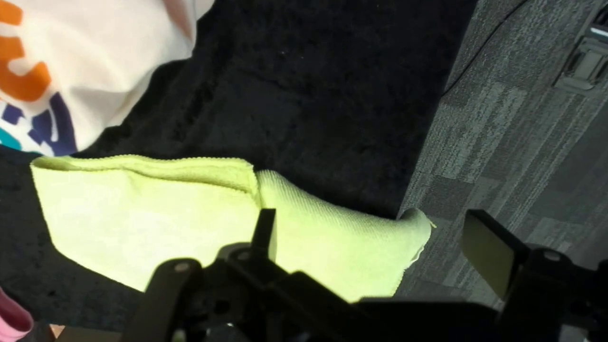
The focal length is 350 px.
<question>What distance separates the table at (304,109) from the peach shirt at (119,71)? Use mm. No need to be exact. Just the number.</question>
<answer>106</answer>
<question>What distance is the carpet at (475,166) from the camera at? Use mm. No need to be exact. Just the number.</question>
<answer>1258</answer>
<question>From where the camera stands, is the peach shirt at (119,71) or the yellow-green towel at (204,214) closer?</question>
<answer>peach shirt</answer>
